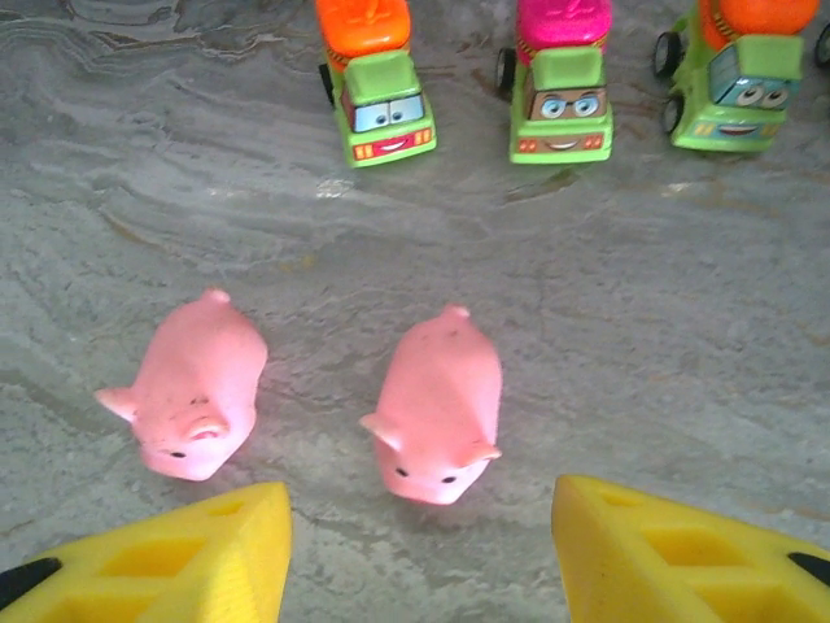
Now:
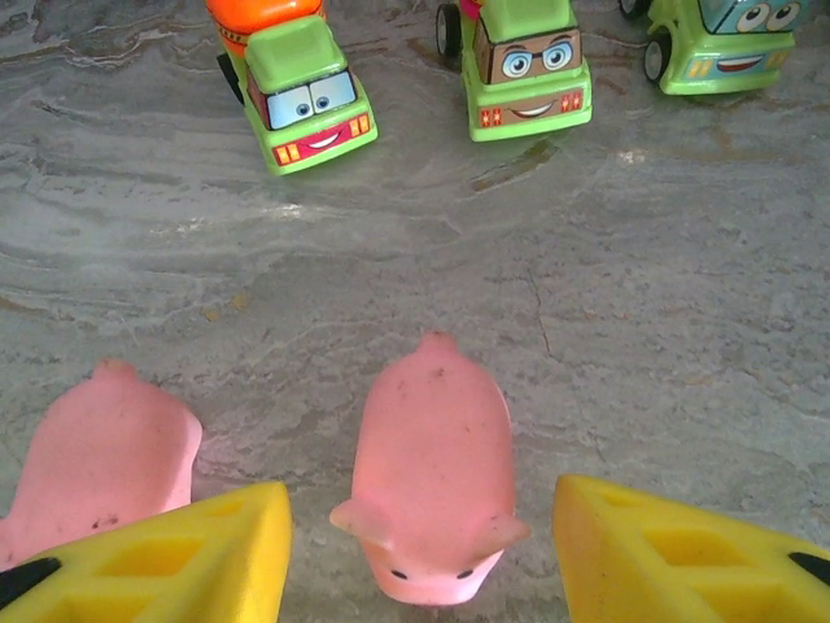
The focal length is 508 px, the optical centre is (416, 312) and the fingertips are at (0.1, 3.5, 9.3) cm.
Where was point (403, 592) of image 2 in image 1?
[402, 488]
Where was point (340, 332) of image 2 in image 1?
[382, 297]
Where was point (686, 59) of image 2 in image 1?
[693, 120]
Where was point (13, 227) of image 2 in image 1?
[142, 178]
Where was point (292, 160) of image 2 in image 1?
[366, 157]
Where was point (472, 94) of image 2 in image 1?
[515, 125]
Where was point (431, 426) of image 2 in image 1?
[441, 370]
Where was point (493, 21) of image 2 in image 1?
[538, 73]
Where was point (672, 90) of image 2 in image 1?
[680, 143]
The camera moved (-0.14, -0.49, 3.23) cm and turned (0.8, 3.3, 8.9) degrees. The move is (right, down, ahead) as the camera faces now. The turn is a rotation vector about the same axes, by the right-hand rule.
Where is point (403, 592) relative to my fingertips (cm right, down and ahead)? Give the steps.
In image 1: (402, 488)
Lens distortion: small
With the camera's turn undone = (402, 488) rotated by (-0.8, -3.3, -8.9) degrees = (401, 499)
Shift in y = 499 - 592 = -93 px
Pixels from centre = 499 - 312 = 187 px
Depth = (focal length * move down - pixels from centre * move ahead) / shift = (508 * (-0.49) - 187 * 3.23) / (-93) = (-248.92 - 604.01) / (-93) = -852.93 / (-93) = 9.2 cm
Right of the camera = (x - centre x) * depth / focal length = (403 - 416) * 9.2 / 508 = -0.2 cm
Down from the camera = (y - centre y) * depth / focal length = (592 - 312) * 9.2 / 508 = 5.1 cm
From the fingertips = (right, down, depth) - fingertips = (-0.2, 5.1, 9.2) - (0.1, 3.5, 9.3) = (-0.3, 1.6, -0.1) cm
Would the fingertips close on that exact spot? maybe
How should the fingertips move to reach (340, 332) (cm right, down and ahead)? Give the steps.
In image 1: (382, 297)
Lens distortion: small
With the camera's turn undone = (382, 297) rotated by (-0.8, -3.3, -8.9) degrees = (351, 312)
Shift in y = 312 - 332 = -20 px
Pixels from centre = 312 - 312 = 0 px
Depth = (focal length * move down - pixels from centre * move ahead) / shift = (508 * (-0.49) - 0 * 3.23) / (-20) = (-248.92 - 0) / (-20) = -248.92 / (-20) = 12.4 cm
Right of the camera = (x - centre x) * depth / focal length = (340 - 416) * 12.4 / 508 = -1.9 cm
Down from the camera = (y - centre y) * depth / focal length = (332 - 312) * 12.4 / 508 = 0.5 cm
From the fingertips = (right, down, depth) - fingertips = (-1.9, 0.5, 12.4) - (0.1, 3.5, 9.3) = (-2.0, -3.0, 3.1) cm
Would the fingertips close on that exact spot? no
